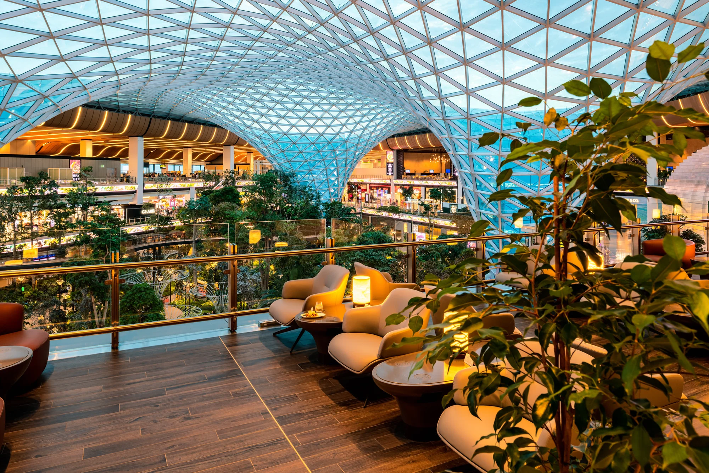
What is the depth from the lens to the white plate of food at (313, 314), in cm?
644.5
